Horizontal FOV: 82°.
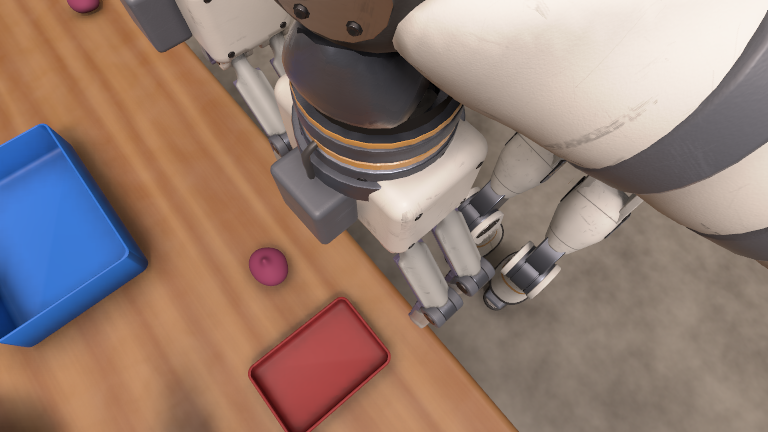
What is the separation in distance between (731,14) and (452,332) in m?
1.27

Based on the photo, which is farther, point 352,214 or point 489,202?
point 489,202

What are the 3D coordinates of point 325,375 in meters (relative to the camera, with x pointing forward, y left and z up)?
(0.476, 0.063, -0.171)

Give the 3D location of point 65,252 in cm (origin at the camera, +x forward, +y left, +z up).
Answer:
(52.3, 37.6, -4.3)

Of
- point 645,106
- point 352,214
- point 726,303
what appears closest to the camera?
point 645,106

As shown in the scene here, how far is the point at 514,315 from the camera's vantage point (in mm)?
1303

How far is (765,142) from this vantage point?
0.09 m

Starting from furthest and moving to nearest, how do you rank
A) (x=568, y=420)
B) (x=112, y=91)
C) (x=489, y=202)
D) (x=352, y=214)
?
1. (x=568, y=420)
2. (x=489, y=202)
3. (x=112, y=91)
4. (x=352, y=214)

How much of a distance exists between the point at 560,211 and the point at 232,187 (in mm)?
597

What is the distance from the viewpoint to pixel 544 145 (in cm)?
11.1

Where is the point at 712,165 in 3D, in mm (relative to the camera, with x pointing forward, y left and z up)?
(91, -67, 10)

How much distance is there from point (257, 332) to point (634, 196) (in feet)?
2.17

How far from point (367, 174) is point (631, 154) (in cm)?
8.8

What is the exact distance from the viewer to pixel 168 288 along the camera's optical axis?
1.678ft

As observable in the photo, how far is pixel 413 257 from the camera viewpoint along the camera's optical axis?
21.8 centimetres

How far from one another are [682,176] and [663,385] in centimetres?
143.0

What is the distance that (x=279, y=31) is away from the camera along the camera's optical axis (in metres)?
0.25

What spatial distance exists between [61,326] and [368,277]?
0.34 m

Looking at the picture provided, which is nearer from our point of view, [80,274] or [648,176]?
[648,176]

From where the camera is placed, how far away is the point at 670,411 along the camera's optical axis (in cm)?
121.1

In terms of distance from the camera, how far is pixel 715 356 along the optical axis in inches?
49.96

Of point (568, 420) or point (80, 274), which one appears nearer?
point (80, 274)

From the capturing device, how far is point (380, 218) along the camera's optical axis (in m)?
0.18
